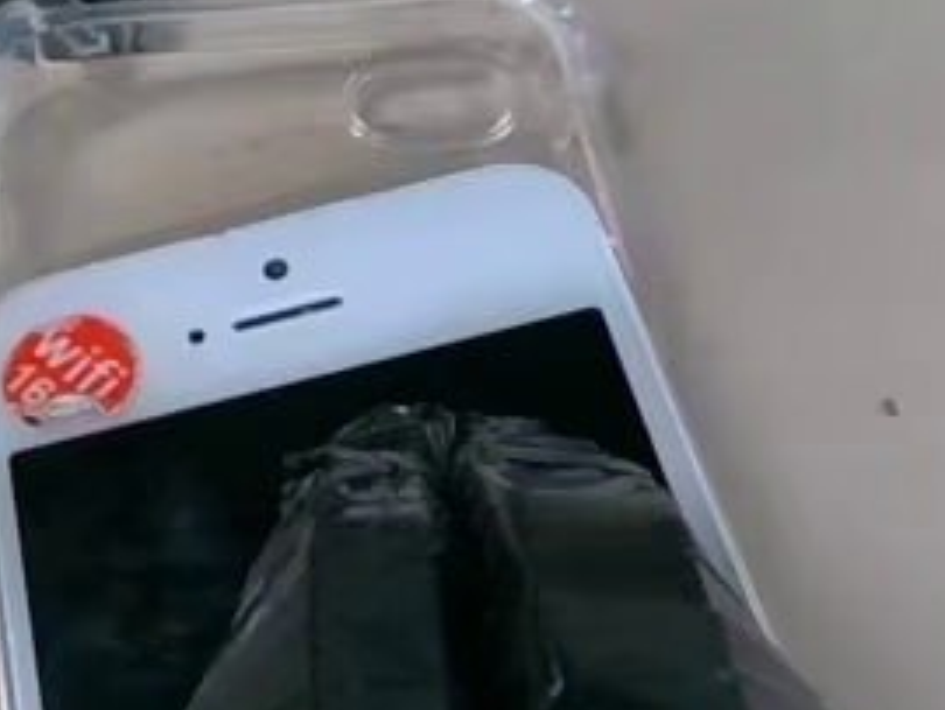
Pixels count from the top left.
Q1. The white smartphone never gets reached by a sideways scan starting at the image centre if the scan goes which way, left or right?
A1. right

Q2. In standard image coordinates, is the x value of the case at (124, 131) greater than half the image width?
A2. no

